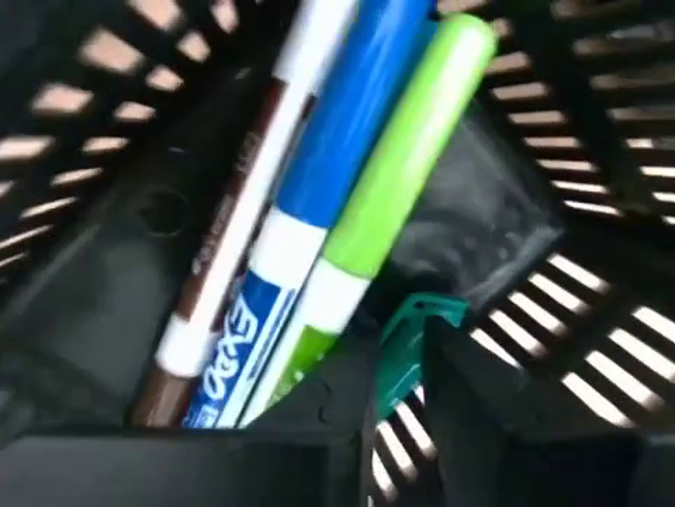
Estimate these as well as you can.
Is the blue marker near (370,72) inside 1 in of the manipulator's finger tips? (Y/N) N
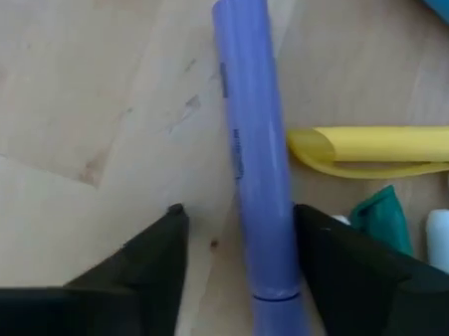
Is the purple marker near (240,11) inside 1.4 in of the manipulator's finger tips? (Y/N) N
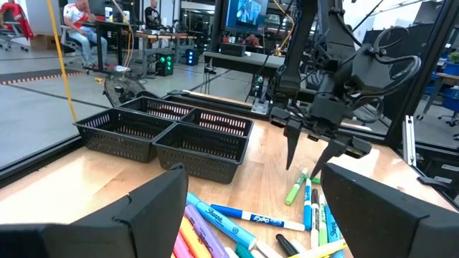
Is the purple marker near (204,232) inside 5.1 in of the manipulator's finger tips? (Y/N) N
